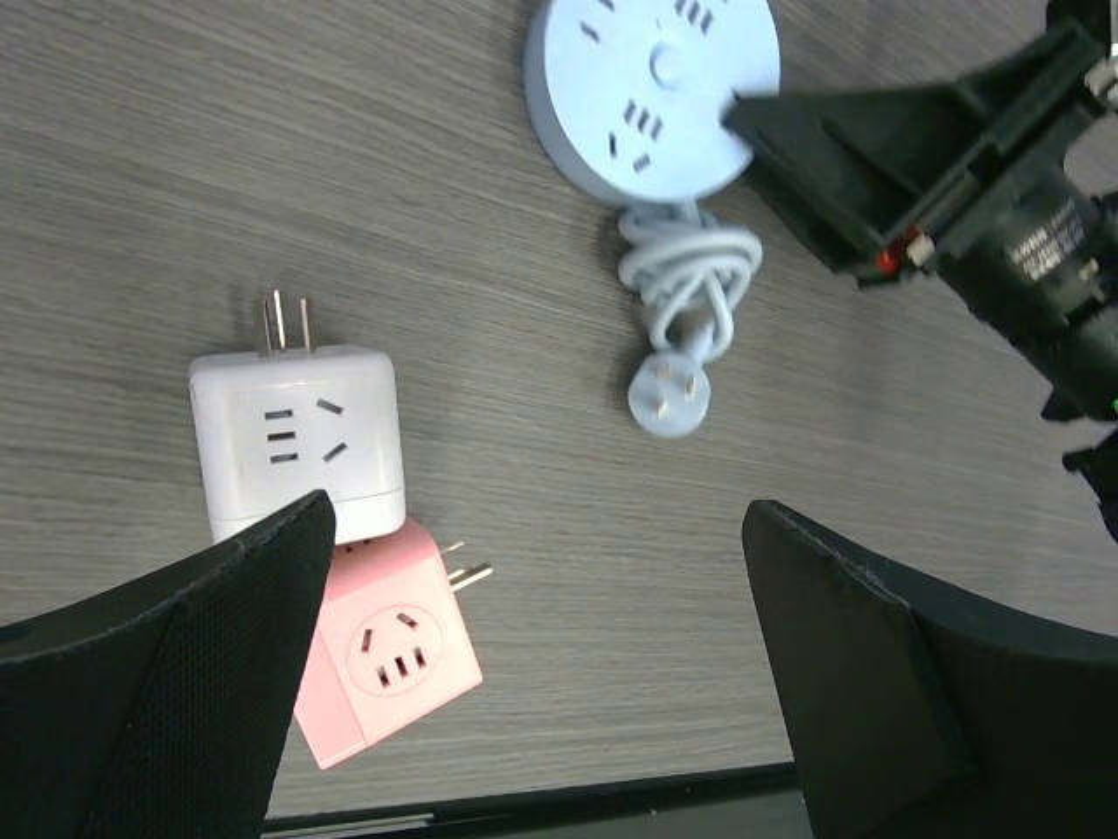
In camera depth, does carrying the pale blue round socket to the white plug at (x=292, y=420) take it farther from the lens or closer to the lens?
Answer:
closer
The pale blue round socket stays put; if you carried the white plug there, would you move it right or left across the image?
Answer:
right
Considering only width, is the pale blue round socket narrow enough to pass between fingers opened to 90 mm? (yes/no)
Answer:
yes
